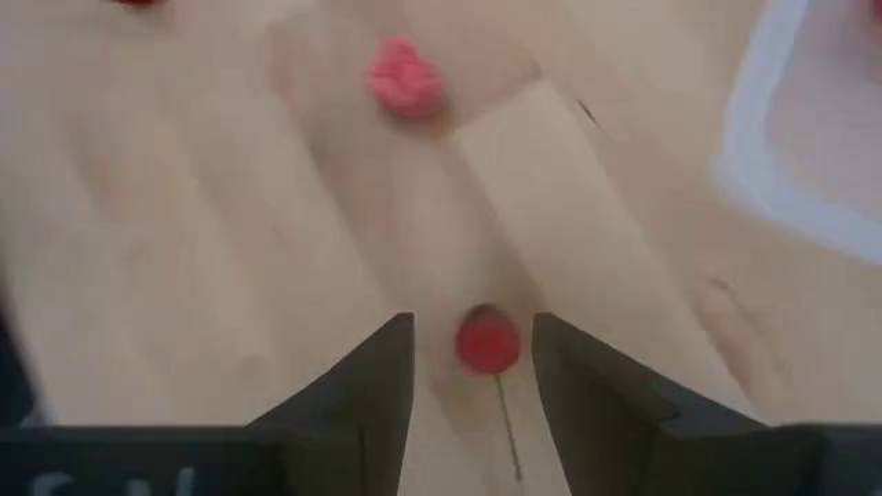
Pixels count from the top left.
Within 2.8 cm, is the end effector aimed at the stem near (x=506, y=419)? no
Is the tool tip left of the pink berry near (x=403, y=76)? no
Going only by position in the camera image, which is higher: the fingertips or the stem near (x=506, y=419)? The fingertips.
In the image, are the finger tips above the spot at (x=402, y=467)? Yes.
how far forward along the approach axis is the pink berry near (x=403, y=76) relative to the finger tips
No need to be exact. Approximately 7 cm.
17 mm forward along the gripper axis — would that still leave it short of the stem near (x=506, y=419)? yes
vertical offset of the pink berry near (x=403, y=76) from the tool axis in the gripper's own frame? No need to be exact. Up 6 cm.
